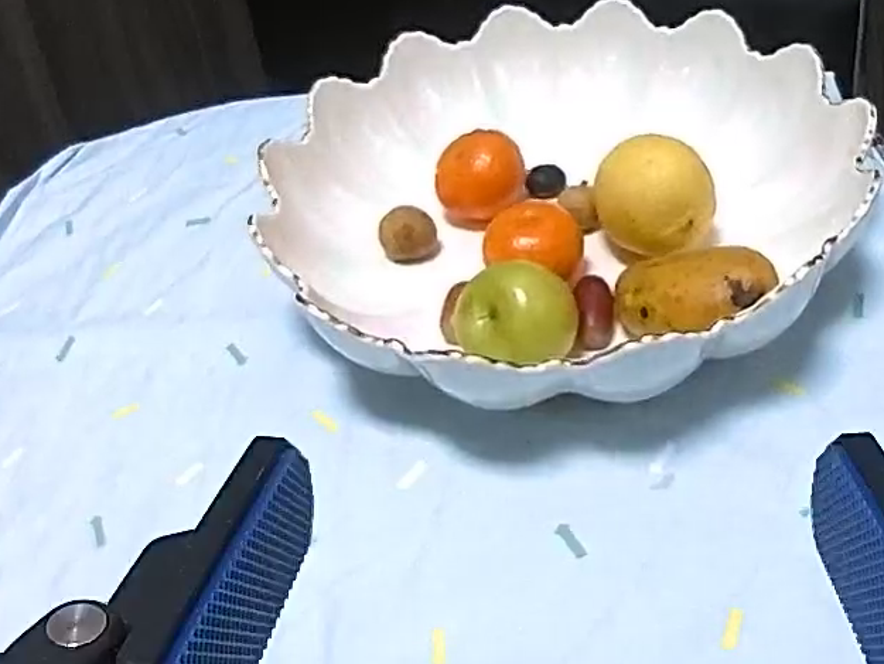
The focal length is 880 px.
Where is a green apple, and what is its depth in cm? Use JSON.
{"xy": [515, 312], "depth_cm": 32.7}
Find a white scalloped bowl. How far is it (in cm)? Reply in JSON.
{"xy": [566, 149], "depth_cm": 48.6}
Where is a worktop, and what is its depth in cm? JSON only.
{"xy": [490, 653], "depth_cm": 26.1}
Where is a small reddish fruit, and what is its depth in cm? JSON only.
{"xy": [597, 306], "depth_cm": 36.3}
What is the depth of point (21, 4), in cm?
62.9
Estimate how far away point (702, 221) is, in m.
0.383
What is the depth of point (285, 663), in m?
0.258
